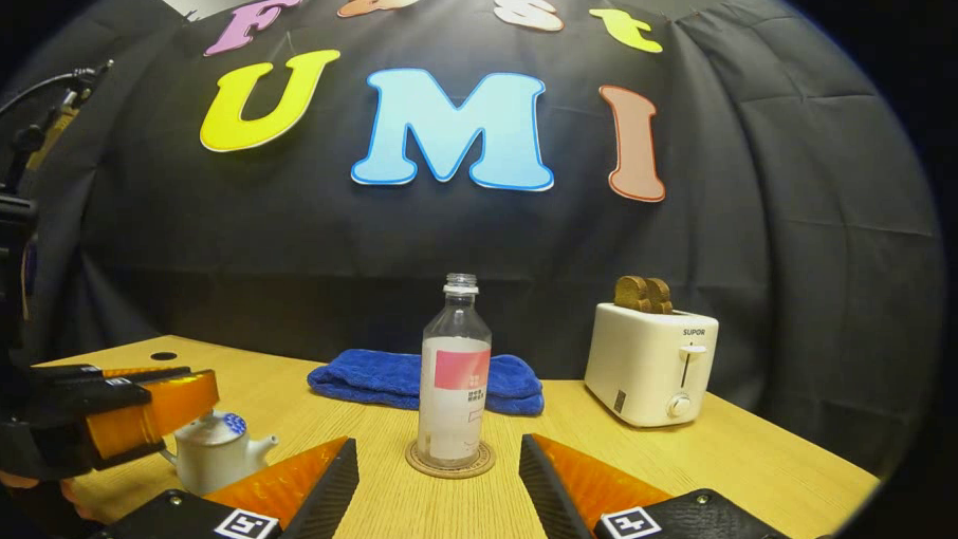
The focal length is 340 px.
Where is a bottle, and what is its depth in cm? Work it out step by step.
Position in the image: (455, 385)
Endpoints: (421, 368), (487, 373)
Apparent size = √((487 − 421)² + (373 − 368)²) = 66 px
Actual size ≈ 5.1 cm
Distance = focal length × actual size ÷ apparent size = 340 × 5.1 ÷ 66 = 26.3 cm
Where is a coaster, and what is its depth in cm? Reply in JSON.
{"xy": [452, 471], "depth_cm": 26.1}
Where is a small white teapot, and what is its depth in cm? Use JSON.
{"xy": [216, 450], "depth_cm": 16.4}
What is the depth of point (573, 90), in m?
0.514
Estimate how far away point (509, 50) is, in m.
0.509
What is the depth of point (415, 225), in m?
0.533
